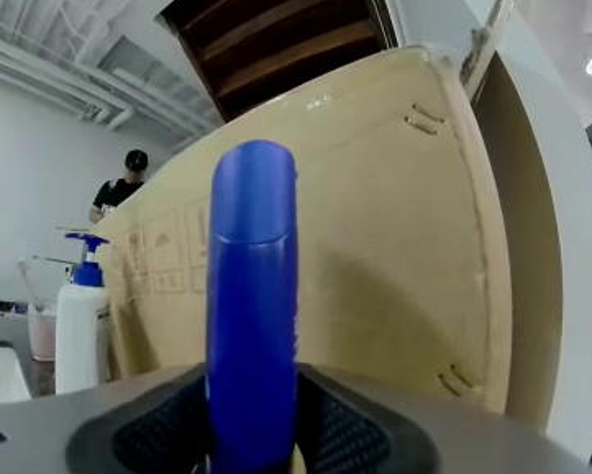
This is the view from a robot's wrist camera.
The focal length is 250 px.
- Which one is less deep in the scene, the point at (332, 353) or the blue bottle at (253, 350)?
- The blue bottle at (253, 350)
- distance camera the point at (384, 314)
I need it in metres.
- 0.115 metres
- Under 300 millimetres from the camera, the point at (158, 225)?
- Yes
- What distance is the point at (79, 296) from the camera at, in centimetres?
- 17.5 centimetres
